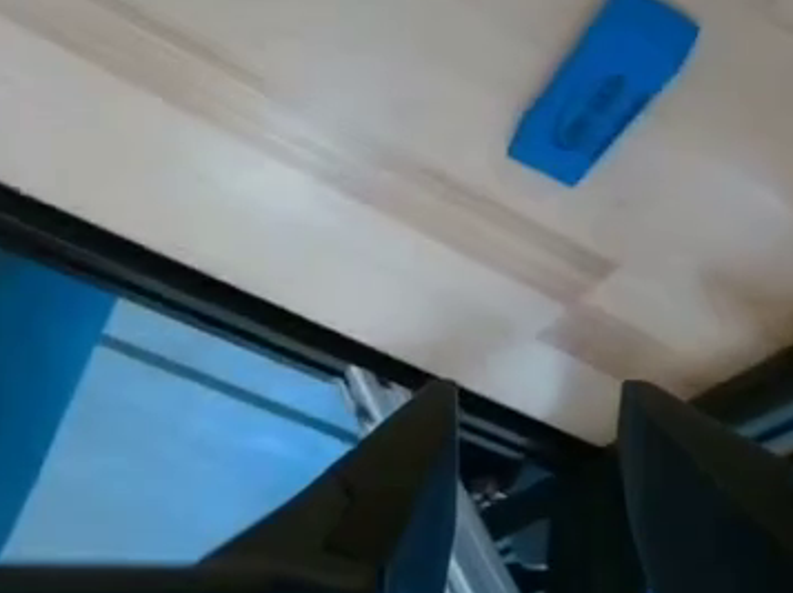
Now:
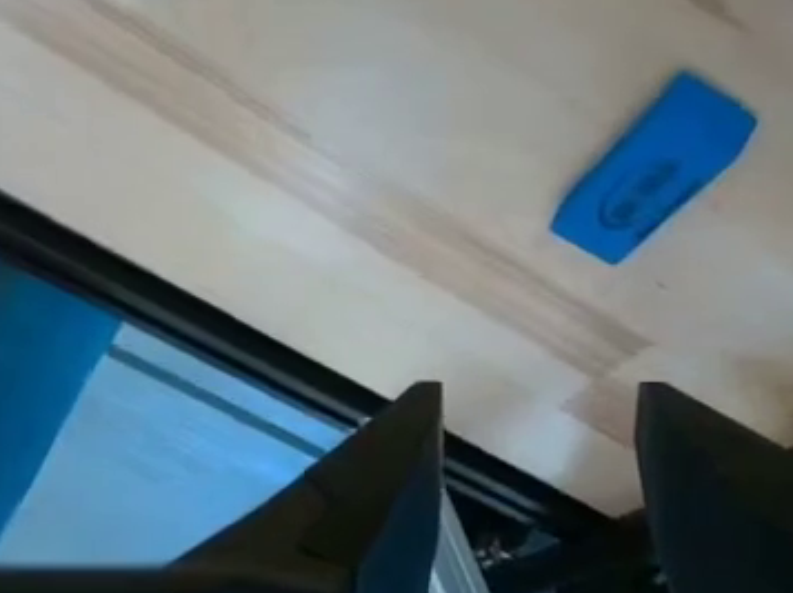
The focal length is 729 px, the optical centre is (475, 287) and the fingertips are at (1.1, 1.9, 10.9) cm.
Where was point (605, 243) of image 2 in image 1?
[561, 165]
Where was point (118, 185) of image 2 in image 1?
[91, 154]
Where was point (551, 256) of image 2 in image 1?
[513, 185]
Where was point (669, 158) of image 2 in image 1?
[616, 73]
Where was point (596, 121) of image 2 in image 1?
[542, 43]
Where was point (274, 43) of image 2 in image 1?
out of view
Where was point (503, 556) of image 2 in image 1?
[498, 496]
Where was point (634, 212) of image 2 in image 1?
[586, 131]
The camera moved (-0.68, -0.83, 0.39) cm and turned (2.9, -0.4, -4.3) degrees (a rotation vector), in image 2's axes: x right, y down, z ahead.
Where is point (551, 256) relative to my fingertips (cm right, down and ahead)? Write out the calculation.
Same point in image 1: (513, 185)
Lens distortion: small
With the camera's turn undone = (513, 185) rotated by (-2.9, 0.4, 4.3) degrees = (524, 226)
Parallax in y = 226 - 256 = -30 px
Pixels from centre = 226 - 287 = -61 px
Depth = (focal length * move down - pixels from centre * move ahead) / parallax = (729 * (-0.83) - (-61) * 0.39) / (-30) = (-605.07 - (-23.79)) / (-30) = -581.28 / (-30) = 19.4 cm
Right of the camera = (x - centre x) * depth / focal length = (551 - 475) * 19.4 / 729 = 2.0 cm
Down from the camera = (y - centre y) * depth / focal length = (256 - 287) * 19.4 / 729 = -0.8 cm
Offset = (right, down, depth) - fingertips = (2.0, -0.8, 19.4) - (1.1, 1.9, 10.9) = (0.9, -2.7, 8.5) cm
Between the fingers? no
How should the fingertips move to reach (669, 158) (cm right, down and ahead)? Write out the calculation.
Same point in image 1: (616, 73)
Lens distortion: small
With the camera's turn undone = (616, 73) rotated by (-2.9, 0.4, 4.3) degrees = (634, 123)
Parallax in x = 634 - 669 = -35 px
Pixels from centre = 634 - 475 = 159 px
Depth = (focal length * move right - pixels from centre * move ahead) / parallax = (729 * (-0.68) - 159 * 0.39) / (-35) = (-495.72 - 62.01) / (-35) = -557.73 / (-35) = 15.9 cm
Right of the camera = (x - centre x) * depth / focal length = (669 - 475) * 15.9 / 729 = 4.2 cm
Down from the camera = (y - centre y) * depth / focal length = (158 - 287) * 15.9 / 729 = -2.8 cm
Offset = (right, down, depth) - fingertips = (4.2, -2.8, 15.9) - (1.1, 1.9, 10.9) = (3.1, -4.7, 5.0) cm
Between the fingers? no
